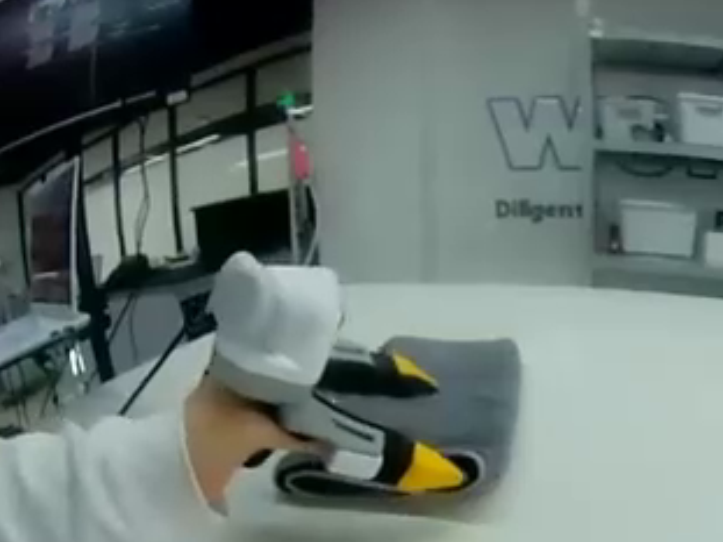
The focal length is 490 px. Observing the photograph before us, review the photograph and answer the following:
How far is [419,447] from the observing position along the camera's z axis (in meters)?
0.30

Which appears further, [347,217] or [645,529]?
[347,217]

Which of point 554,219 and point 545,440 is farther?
point 554,219

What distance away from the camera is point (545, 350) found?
0.68m

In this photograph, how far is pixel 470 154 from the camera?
2.87 meters

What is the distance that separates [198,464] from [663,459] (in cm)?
37.4

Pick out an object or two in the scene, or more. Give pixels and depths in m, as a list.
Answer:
- towel [473,375]: 0.515 m

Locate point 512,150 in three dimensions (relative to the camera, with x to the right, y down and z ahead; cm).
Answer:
(84.2, -74.6, 276.5)

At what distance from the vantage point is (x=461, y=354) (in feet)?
1.91

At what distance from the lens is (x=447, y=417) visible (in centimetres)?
42.2

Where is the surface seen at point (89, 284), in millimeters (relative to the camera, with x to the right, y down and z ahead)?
(-499, -9, 807)

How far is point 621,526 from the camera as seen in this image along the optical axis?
0.883ft

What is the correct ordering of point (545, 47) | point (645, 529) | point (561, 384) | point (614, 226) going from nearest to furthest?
1. point (645, 529)
2. point (561, 384)
3. point (614, 226)
4. point (545, 47)

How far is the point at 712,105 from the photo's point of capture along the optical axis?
1.69m

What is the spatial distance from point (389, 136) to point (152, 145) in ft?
9.09

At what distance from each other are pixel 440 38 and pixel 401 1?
0.37m

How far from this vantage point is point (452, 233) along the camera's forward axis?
2.97 meters

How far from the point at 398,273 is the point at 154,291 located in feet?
4.79
